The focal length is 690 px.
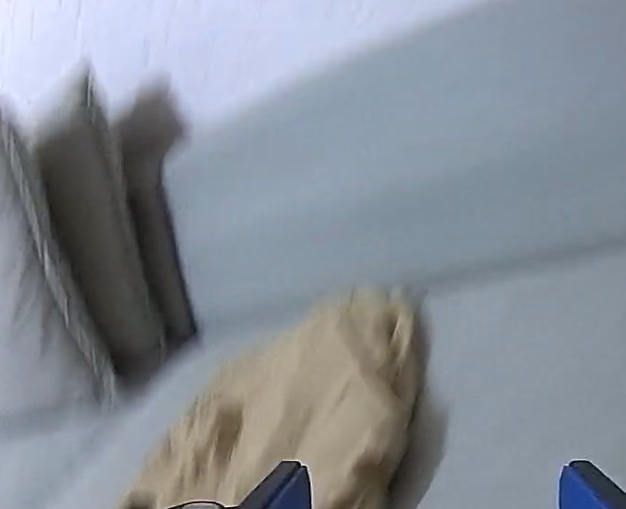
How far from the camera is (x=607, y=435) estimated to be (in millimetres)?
359

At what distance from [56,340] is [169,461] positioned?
1.262 feet

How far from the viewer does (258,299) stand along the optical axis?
0.932m

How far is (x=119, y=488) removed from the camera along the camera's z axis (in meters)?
0.638

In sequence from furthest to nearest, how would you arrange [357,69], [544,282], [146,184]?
1. [146,184]
2. [357,69]
3. [544,282]

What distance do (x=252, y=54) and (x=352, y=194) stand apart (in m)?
0.288

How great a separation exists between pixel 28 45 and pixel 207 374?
0.796 meters

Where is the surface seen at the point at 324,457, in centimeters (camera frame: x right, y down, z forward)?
(0.6, 14.2, 47.0)

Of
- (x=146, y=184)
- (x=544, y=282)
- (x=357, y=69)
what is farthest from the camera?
(x=146, y=184)

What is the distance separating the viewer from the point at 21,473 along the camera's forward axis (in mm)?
820

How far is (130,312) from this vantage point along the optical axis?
3.197 ft

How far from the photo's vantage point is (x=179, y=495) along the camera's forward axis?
0.544 m

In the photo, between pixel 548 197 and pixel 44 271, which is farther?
pixel 44 271

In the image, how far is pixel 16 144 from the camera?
2.923 feet

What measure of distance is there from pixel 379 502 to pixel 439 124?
1.346 ft

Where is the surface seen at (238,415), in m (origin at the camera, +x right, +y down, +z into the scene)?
(-0.069, 0.142, 0.603)

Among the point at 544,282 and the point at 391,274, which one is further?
the point at 391,274

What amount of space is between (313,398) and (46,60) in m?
0.943

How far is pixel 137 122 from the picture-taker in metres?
1.034

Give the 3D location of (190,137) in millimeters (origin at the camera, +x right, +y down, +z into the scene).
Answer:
(-178, -167, 964)

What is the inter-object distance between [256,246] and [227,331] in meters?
0.118

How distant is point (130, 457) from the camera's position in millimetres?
692

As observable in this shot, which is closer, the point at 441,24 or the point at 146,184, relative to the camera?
the point at 441,24
